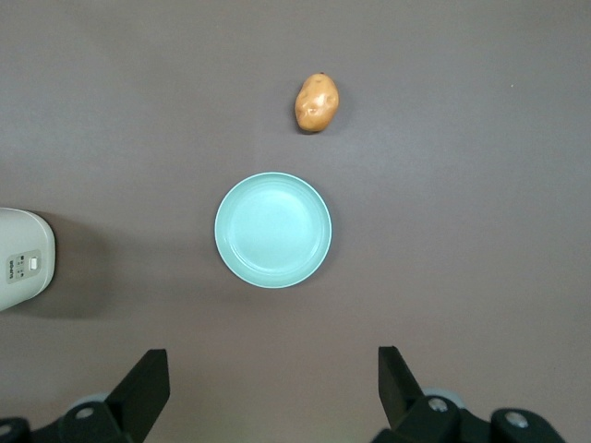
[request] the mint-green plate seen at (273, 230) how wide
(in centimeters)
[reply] Close to 19.9 centimeters.
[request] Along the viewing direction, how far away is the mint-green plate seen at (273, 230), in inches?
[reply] Looks like 24.4 inches.
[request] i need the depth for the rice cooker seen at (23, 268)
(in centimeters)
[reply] I'd say 54.5 centimeters.
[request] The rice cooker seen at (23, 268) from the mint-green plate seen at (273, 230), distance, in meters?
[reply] The distance is about 0.393 meters.
